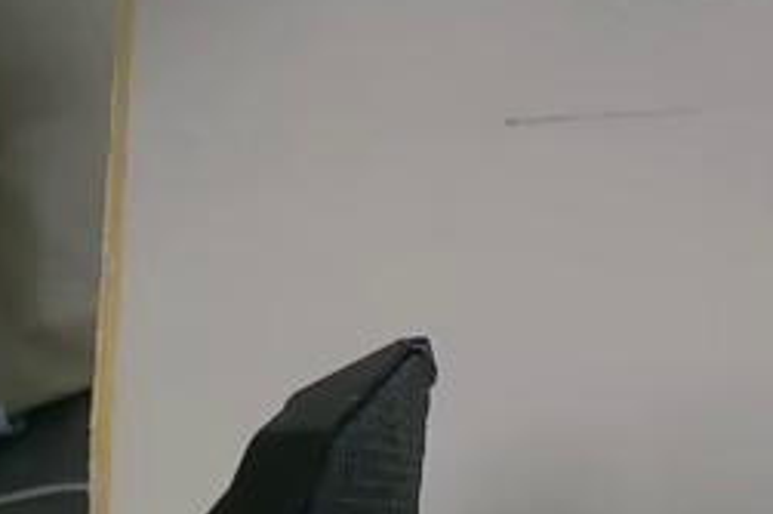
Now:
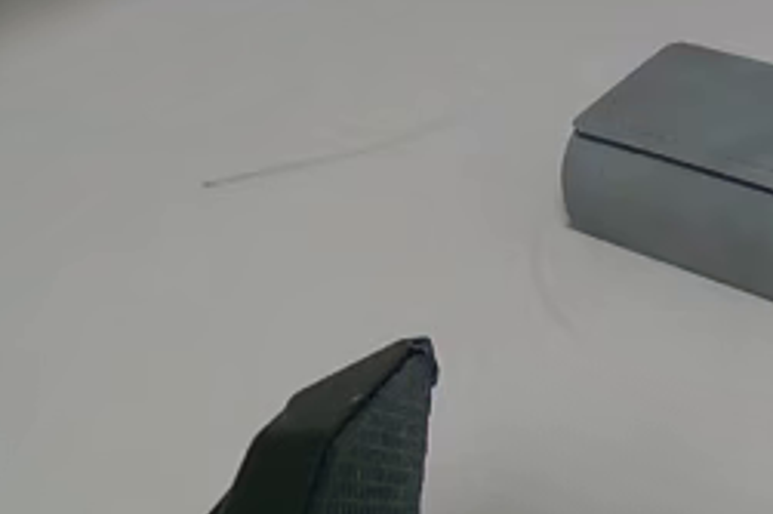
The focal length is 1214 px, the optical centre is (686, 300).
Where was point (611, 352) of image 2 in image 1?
out of view
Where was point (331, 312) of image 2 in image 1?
[619, 267]
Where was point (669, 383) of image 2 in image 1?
out of view
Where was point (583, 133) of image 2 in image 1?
out of view
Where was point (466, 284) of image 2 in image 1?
[753, 262]
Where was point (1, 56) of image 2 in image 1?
out of view
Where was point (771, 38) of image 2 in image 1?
out of view
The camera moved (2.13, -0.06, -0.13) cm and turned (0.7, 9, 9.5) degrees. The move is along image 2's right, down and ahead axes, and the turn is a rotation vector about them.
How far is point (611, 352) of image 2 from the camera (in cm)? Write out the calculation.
Match in image 1: out of view, so can't triangulate
Estimated depth ≈ 26.5 cm
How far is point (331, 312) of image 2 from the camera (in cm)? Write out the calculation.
Match in image 1: (619, 267)
Lens distortion: small
Without the rotation = (619, 267) rotated by (-0.7, -9, -9.5) degrees = (422, 309)
Shift in x = 422 − 331 = 91 px
Pixels from centre = 422 − 686 = -264 px
Depth = (focal length × move right − pixels from centre × move ahead) / shift = (1214 × 2.13 − (-264) × (-0.13)) / 91 = (2585.82 − 34.32) / 91 = 2551.5 / 91 = 28.0 cm
